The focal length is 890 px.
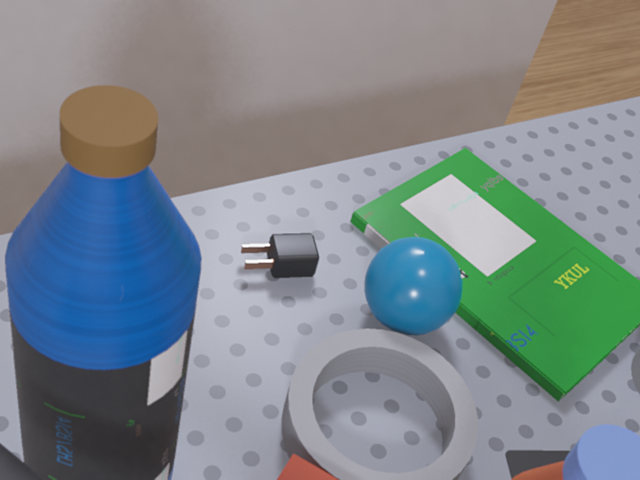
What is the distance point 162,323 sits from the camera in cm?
31.5

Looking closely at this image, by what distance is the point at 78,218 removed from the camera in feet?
0.955

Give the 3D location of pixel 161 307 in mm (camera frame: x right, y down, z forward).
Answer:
(-55, 23, 312)

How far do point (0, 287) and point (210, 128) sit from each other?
0.394 m

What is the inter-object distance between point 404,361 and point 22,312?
23.8 centimetres

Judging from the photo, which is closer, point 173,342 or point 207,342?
point 173,342

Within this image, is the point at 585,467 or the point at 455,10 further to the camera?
the point at 455,10

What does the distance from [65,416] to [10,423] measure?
4.54 inches

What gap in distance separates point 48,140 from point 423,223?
368 millimetres

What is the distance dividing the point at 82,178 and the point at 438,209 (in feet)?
1.138

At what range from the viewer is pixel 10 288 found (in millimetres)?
314

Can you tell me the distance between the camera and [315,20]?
825mm

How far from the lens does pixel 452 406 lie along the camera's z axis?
47.1 cm

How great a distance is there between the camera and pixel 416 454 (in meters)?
0.473

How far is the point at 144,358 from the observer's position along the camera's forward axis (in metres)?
0.324

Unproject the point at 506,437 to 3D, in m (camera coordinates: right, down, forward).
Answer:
(0.103, 0.109, 0.491)

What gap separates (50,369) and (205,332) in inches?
7.12

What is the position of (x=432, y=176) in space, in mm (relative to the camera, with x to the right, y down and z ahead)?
(78, -44, 617)

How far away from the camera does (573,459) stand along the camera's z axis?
0.964ft

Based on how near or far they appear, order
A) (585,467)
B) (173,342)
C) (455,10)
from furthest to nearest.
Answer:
1. (455,10)
2. (173,342)
3. (585,467)

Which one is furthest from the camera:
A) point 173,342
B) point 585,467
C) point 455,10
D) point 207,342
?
point 455,10

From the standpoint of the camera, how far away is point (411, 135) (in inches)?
40.30
